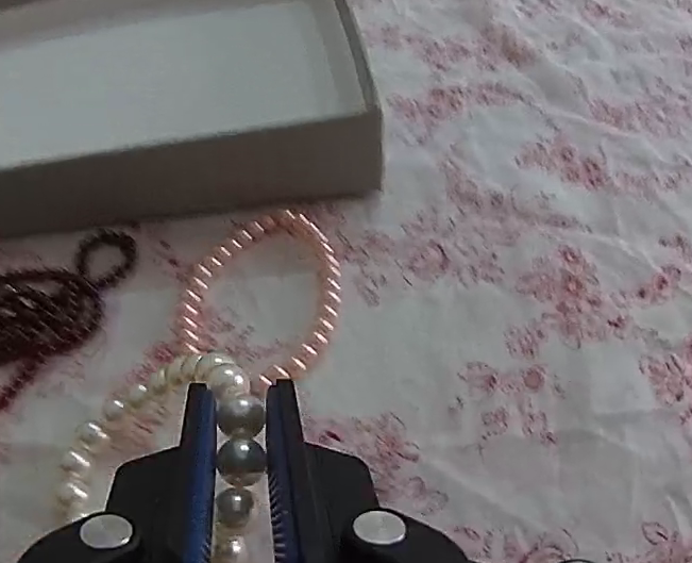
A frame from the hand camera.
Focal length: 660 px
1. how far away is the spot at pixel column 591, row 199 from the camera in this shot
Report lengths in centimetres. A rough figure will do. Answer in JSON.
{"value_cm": 23}
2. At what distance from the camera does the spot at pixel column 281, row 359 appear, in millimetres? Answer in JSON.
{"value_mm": 190}
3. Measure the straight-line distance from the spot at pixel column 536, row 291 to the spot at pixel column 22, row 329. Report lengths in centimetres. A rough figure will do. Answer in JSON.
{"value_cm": 17}
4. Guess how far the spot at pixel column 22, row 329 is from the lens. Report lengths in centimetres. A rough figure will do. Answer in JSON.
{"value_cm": 20}
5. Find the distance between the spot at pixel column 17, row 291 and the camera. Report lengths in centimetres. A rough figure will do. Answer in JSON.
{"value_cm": 21}
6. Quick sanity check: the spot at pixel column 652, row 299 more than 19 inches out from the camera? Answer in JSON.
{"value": false}
